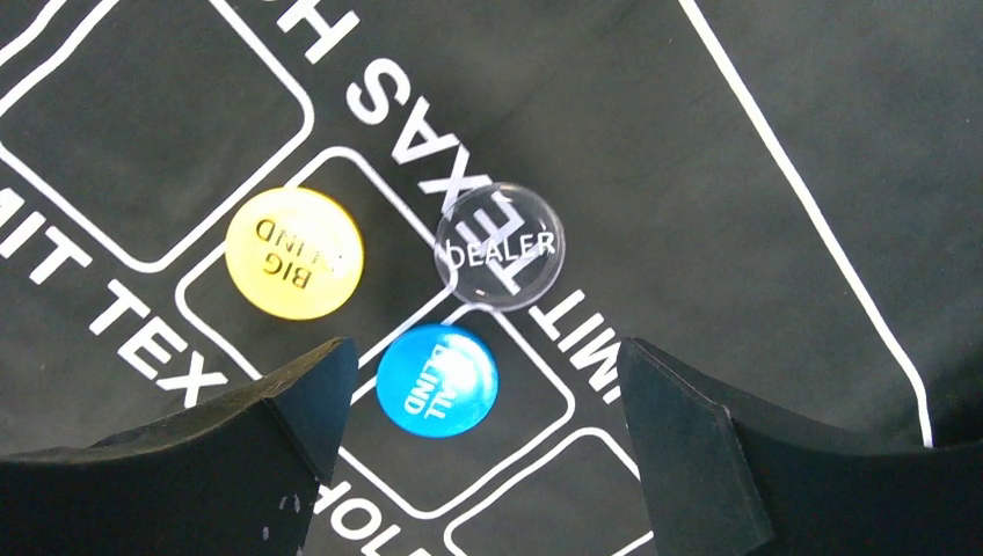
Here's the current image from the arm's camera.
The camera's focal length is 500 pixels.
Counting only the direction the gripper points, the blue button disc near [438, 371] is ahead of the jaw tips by 2 centimeters.
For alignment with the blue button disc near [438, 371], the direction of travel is left.
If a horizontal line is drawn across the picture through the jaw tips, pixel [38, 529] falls below it.
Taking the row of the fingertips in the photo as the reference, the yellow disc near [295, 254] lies above it.
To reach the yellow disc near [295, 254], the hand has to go left.
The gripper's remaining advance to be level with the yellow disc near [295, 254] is 5 centimeters.
